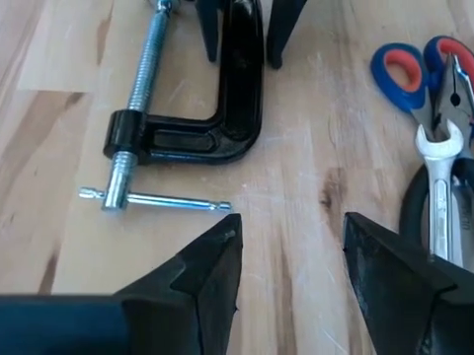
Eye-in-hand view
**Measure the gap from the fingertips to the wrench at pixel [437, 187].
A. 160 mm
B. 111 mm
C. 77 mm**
B

